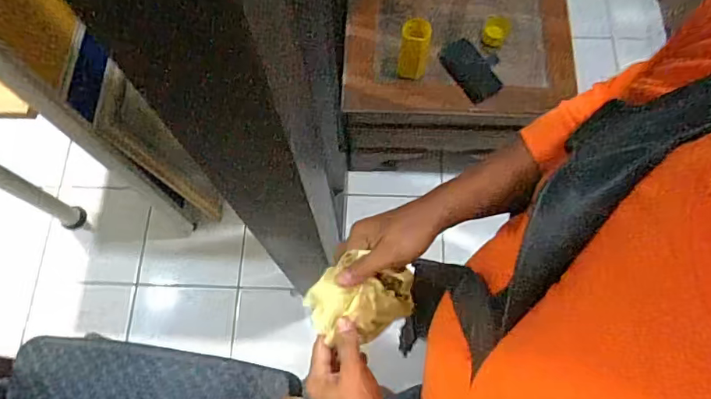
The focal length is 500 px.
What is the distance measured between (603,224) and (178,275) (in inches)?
56.46

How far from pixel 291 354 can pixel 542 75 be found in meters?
1.034

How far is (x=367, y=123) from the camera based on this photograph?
4.293ft

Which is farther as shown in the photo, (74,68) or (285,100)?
(285,100)

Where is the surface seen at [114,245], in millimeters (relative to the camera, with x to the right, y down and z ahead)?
(-752, 145, 1561)

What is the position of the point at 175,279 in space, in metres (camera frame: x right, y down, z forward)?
(-0.548, 0.243, 1.521)

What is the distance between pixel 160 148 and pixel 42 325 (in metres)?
0.861

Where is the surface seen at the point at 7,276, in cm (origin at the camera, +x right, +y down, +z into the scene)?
(-112.3, 24.8, 161.5)

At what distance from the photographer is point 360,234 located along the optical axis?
531mm

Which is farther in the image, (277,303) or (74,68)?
(277,303)

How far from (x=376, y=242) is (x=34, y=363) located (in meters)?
0.876

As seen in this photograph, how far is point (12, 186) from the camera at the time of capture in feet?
4.186

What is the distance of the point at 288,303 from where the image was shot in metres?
1.486

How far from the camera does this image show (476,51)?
1.261 meters

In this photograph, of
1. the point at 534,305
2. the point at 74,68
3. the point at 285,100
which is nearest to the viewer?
the point at 534,305

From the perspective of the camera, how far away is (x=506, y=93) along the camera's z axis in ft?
4.060

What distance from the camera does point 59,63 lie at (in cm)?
82.6

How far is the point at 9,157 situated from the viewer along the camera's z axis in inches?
58.34

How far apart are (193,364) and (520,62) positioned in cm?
107.5

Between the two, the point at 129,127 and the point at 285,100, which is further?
the point at 285,100

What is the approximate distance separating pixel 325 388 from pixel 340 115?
0.873 metres

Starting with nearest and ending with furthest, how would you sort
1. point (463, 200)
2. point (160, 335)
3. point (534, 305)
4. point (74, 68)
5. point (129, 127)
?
point (534, 305), point (463, 200), point (74, 68), point (129, 127), point (160, 335)

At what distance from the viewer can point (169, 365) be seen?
3.396ft
